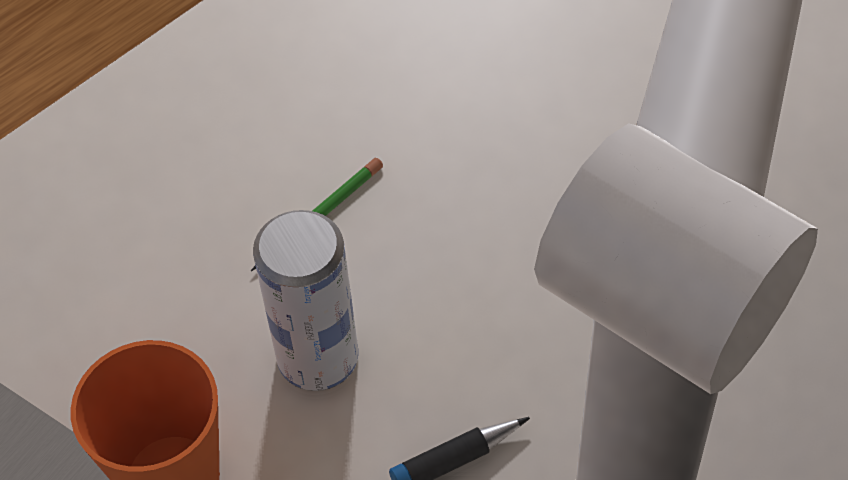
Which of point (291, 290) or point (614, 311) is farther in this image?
point (291, 290)

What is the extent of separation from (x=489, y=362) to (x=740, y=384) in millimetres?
160

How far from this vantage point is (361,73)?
46.19 inches

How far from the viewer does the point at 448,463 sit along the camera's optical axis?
0.983 metres

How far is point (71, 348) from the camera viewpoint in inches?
41.47

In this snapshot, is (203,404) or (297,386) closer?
(203,404)

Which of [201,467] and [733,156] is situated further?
[201,467]

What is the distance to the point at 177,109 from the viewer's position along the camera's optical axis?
116.0 cm

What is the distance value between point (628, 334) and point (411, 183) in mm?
586

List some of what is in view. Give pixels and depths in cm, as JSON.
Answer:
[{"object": "can", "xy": [307, 298], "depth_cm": 93.2}, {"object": "cup", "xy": [149, 414], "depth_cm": 98.6}]

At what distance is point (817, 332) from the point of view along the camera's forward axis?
3.418 ft

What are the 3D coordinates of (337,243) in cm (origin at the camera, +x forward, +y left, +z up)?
(93.2, 5.0, -0.2)

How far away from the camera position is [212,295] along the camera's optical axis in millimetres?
1072

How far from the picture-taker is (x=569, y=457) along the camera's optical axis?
999 mm

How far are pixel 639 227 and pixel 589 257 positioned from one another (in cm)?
2.0

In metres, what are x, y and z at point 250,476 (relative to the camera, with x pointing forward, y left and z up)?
(0.998, 0.107, -0.146)

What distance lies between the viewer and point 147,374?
95.8cm

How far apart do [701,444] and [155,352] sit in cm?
40.4
